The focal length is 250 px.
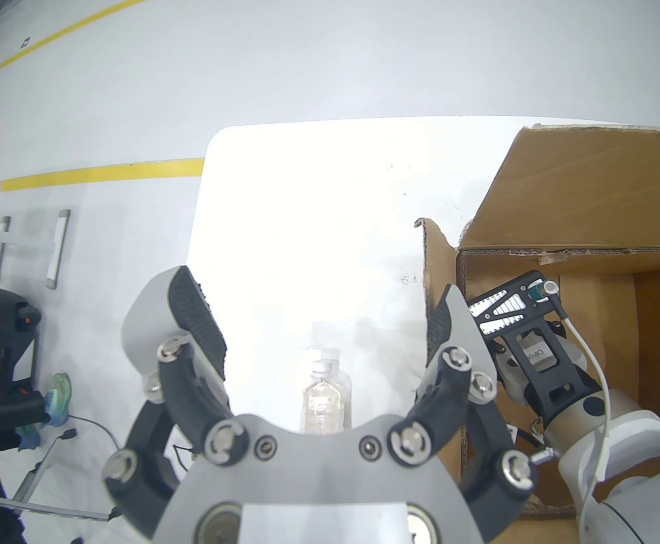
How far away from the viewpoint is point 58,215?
1.387m

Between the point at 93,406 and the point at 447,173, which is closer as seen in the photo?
the point at 447,173

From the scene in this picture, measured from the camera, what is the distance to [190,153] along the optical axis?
125.5 centimetres

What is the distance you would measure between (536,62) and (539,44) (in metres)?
0.113

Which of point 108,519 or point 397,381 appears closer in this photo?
point 397,381

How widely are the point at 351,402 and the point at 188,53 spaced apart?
1.975 metres

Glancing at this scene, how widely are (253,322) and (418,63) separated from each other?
4.464 ft

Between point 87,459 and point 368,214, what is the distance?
182.5 cm

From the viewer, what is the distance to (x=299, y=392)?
0.397 m

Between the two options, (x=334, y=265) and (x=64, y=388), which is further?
(x=64, y=388)

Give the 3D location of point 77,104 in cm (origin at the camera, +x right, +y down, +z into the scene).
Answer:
(-166.0, -116.0, 150.6)

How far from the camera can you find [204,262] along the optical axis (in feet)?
1.516

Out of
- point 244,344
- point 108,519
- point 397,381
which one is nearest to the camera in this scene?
point 397,381

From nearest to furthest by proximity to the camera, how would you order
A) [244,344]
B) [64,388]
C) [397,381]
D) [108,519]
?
[397,381] → [244,344] → [108,519] → [64,388]

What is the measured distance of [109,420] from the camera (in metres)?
1.153

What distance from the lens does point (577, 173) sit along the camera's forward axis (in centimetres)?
14.2

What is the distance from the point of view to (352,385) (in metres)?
0.381

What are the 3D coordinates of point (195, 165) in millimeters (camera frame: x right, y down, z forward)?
(-649, -565, 1240)

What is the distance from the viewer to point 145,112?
53.52 inches

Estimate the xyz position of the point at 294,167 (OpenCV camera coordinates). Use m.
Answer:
(-0.049, -0.198, 0.447)

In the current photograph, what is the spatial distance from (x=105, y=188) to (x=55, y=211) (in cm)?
42.1

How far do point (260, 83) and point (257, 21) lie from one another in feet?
1.441

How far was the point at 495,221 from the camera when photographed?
0.666 feet
